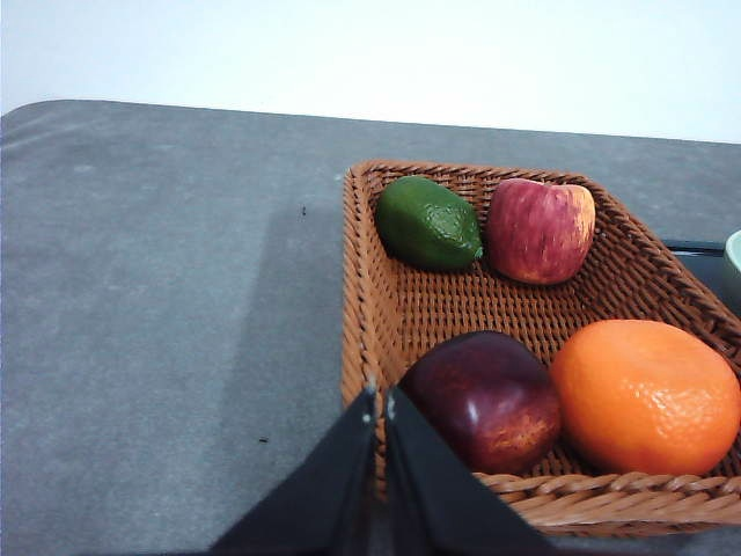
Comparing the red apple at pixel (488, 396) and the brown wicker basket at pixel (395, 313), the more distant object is the brown wicker basket.
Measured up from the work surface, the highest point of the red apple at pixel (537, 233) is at 8.2 centimeters.
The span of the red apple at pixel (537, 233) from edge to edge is 6.7 centimeters.
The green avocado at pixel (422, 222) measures 8.1 centimeters across.
